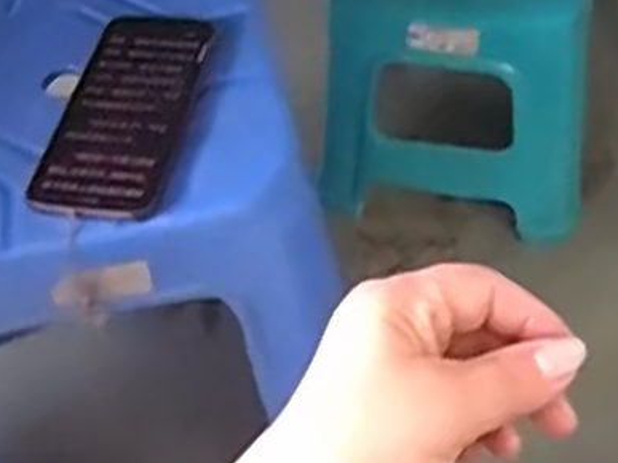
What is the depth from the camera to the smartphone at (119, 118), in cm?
64.6
